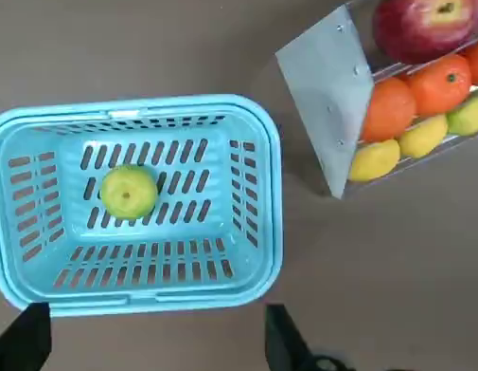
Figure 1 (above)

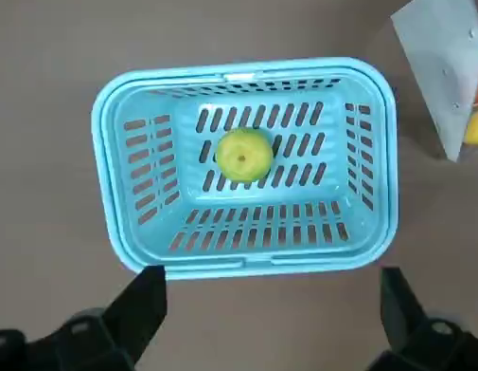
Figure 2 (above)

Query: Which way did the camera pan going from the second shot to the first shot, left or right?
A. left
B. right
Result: B
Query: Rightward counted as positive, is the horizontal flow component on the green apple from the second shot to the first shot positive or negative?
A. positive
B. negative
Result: B
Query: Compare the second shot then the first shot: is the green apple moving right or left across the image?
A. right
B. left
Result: B
